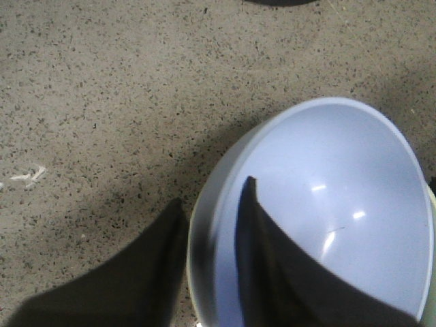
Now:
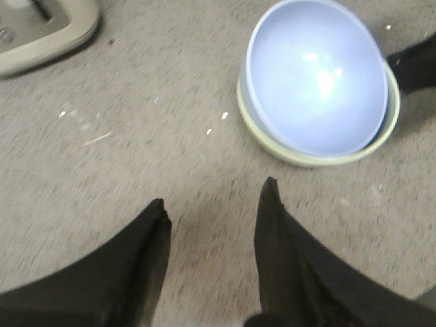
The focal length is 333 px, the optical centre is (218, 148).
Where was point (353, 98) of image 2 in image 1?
[375, 251]
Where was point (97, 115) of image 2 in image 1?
out of view
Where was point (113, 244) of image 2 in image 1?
on the gripper
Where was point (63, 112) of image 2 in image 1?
out of view
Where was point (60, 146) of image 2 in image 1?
out of view
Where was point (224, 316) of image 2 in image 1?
out of view
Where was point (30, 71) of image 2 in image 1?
out of view
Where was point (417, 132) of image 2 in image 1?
out of view
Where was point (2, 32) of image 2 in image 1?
out of view
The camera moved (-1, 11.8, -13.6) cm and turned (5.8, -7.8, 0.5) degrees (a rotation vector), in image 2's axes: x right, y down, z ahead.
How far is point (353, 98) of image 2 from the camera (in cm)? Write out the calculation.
Match in image 1: (375, 251)
Lens distortion: small
Corrected for the turn = (375, 251) rotated by (-5.8, 7.8, -0.5) degrees = (444, 298)
Disparity in y = 298 - 98 = 200 px
Pixels from centre = 298 - 148 = 150 px
Depth = (focal length * move down - pixels from centre * move ahead) / disparity = (333 * 11.8 - 150 * (-13.6)) / 200 = (3929.4 - (-2040)) / 200 = 5969.4 / 200 = 29.8 cm
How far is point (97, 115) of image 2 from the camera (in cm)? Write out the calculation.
Match in image 1: out of view, so can't triangulate
Depth ~ 33.6 cm
